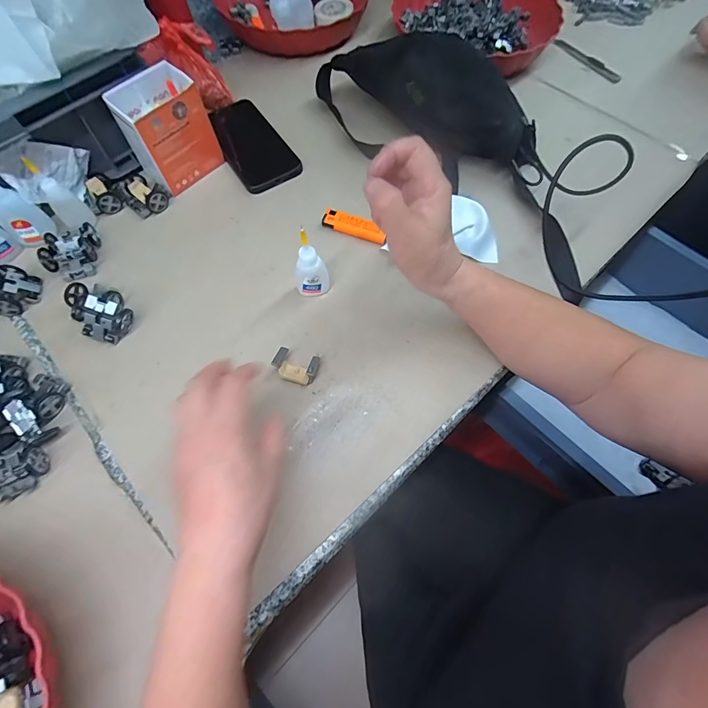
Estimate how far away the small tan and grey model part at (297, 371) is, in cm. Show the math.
Edge pixels: (271, 360), (317, 372)
True size ≈ 4.6 cm
Size in pixels = sqrt((317 - 271)^2 + (372 - 360)^2) = 48 px
Focal length ≈ 380 px
Distance from the camera = focal length * true size / size in pixels = 380 * 4.6 / 48 = 36.4 cm
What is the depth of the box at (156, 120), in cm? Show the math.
Edge pixels: (138, 73), (199, 181)
True size ≈ 14.9 cm
Size in pixels = sqrt((199 - 138)^2 + (181 - 73)^2) = 124 px
Distance from the camera = focal length * true size / size in pixels = 380 * 14.9 / 124 = 45.7 cm
